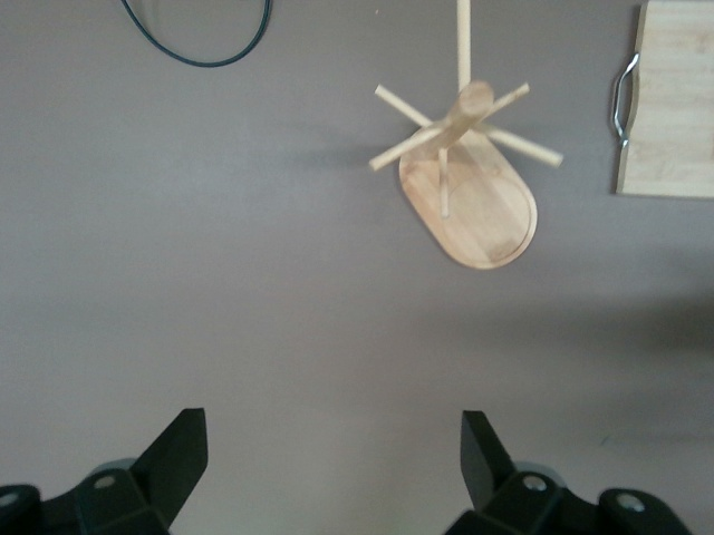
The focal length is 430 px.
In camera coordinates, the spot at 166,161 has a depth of 0.611 m.
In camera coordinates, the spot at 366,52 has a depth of 0.576 m.
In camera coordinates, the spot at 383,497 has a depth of 0.665 m.
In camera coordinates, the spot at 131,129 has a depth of 0.608 m.
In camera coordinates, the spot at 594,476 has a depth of 0.642 m.
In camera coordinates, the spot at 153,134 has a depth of 0.607 m.
